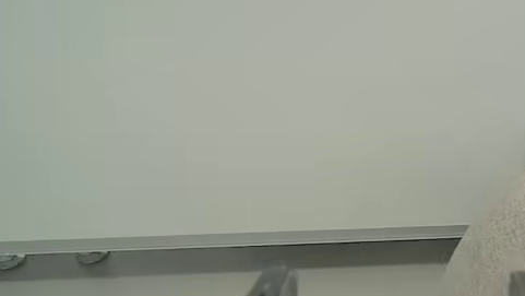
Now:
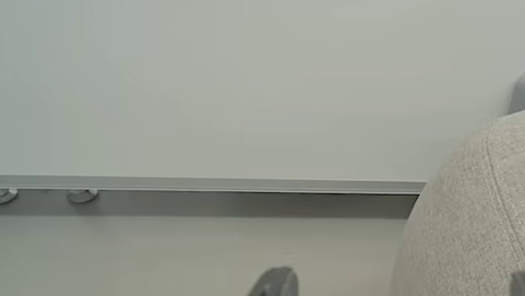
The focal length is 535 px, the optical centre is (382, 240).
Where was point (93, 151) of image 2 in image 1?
[98, 212]
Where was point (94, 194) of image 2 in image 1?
[104, 255]
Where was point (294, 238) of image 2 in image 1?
[314, 292]
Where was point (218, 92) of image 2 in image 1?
[226, 144]
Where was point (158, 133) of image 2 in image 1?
[165, 190]
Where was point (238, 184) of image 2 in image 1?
[252, 238]
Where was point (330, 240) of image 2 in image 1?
[352, 292]
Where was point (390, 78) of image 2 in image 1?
[409, 118]
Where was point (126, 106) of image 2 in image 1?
[129, 164]
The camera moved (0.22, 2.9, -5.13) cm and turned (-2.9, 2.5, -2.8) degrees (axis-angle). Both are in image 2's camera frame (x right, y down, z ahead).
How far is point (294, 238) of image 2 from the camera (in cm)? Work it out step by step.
Same point in image 1: (314, 292)
Lens distortion: small
Corrected for the turn = (314, 292) rotated by (2.9, -2.5, 2.8) degrees = (289, 261)
Parallax in y = 261 - 238 = 23 px
Pixels from centre = 261 - 240 = 21 px
Depth = (focal length * move down - pixels from centre * move ahead) / parallax = (535 * 2.9 - 21 * (-5.13)) / 23 = (1551.5 - (-107.73)) / 23 = 1659.23 / 23 = 72.1 cm
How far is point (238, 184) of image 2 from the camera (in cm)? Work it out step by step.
Same point in image 1: (252, 238)
Lens distortion: small
Corrected for the turn = (252, 238) rotated by (2.9, -2.5, 2.8) degrees = (228, 204)
Parallax in y = 204 - 184 = 20 px
Pixels from centre = 204 - 240 = -36 px
Depth = (focal length * move down - pixels from centre * move ahead) / parallax = (535 * 2.9 - (-36) * (-5.13)) / 20 = (1551.5 - 184.68) / 20 = 1366.82 / 20 = 68.3 cm
